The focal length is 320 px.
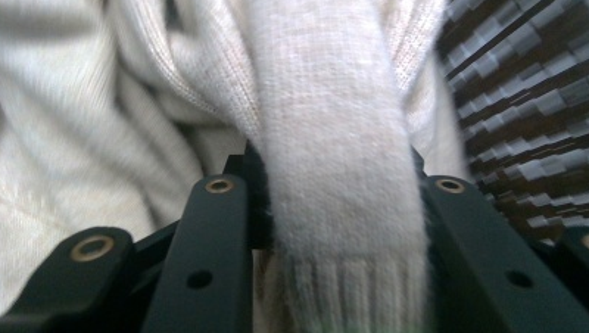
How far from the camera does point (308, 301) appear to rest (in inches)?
2.88

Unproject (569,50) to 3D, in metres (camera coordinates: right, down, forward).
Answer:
(0.096, -0.040, 0.110)

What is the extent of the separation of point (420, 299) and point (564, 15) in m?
0.11

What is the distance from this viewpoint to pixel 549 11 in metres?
0.11

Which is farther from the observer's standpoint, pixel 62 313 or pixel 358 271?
pixel 358 271

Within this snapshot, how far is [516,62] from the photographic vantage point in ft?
0.42

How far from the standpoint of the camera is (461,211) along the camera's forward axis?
0.234 feet

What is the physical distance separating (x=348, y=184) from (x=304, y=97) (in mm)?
24

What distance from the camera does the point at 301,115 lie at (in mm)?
80

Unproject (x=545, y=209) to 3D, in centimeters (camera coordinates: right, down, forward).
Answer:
(11.8, 2.0, 14.8)

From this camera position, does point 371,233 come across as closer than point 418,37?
Yes

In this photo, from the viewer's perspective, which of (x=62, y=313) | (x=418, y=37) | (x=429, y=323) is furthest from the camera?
(x=418, y=37)

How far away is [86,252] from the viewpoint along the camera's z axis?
63mm

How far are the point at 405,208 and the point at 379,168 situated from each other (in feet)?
0.04

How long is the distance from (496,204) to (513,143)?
4.3 cm

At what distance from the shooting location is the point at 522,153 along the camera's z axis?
0.15m

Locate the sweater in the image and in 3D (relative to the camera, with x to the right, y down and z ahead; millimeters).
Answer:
(337,183), at (10, 4, 75)

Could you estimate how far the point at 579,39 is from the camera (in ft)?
0.35
